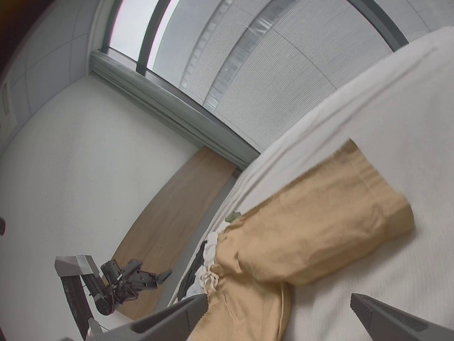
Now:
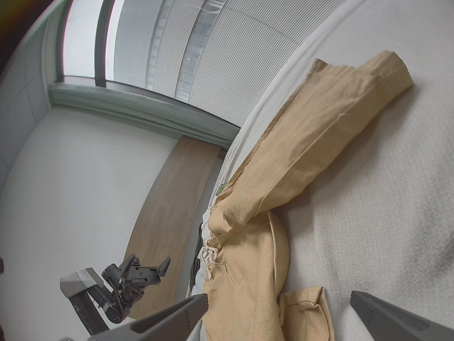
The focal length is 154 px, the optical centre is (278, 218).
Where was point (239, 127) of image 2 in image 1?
[258, 153]
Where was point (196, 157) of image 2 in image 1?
[212, 170]
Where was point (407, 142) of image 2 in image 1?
[387, 277]
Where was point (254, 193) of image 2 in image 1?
[275, 267]
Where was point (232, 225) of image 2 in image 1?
[243, 271]
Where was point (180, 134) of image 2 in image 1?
[202, 144]
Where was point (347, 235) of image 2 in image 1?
[332, 320]
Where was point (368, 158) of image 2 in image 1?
[360, 275]
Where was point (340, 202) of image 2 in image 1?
[334, 296]
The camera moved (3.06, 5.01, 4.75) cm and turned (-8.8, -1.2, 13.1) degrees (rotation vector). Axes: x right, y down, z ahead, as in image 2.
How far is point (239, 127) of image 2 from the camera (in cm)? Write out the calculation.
Match in image 1: (258, 153)
Lens distortion: too large to triangulate
Depth by eye: about 122.3 cm
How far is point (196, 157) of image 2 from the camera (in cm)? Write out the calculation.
Match in image 1: (212, 170)
Lens distortion: too large to triangulate
Depth by eye: about 118.8 cm
